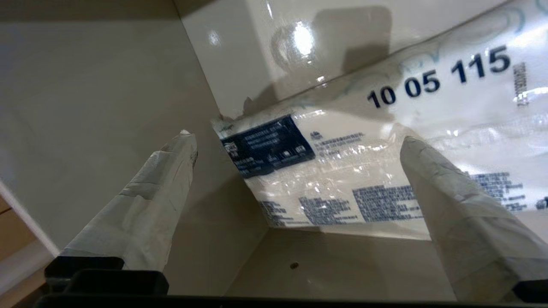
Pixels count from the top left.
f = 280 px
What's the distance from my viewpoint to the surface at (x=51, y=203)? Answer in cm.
14.0 centimeters.
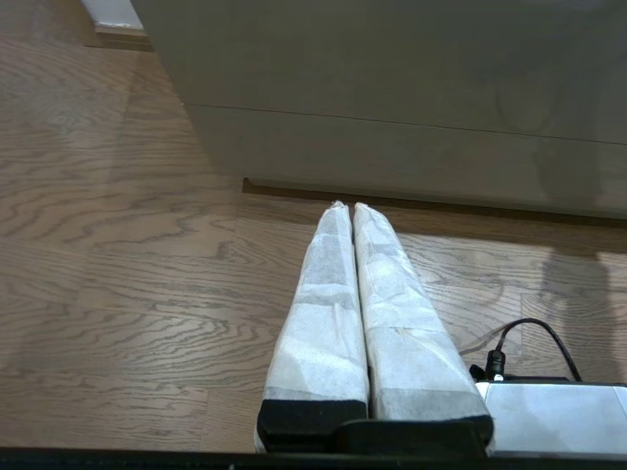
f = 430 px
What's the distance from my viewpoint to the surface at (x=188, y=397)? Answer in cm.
82.9 centimeters.
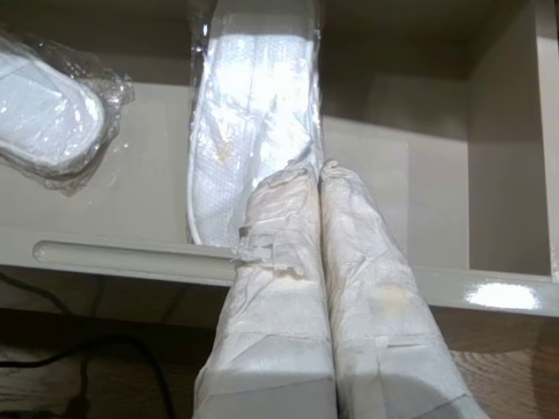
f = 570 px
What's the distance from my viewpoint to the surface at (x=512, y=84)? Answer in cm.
38.4 centimeters.
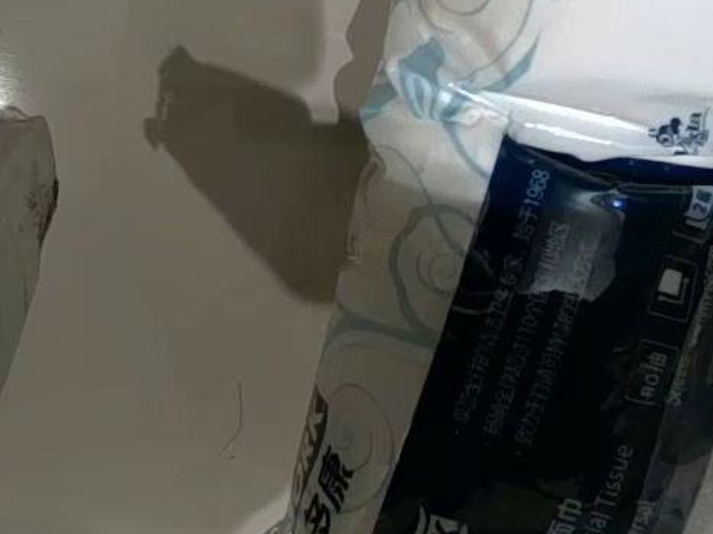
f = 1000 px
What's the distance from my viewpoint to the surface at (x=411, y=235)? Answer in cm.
9.6 centimeters.
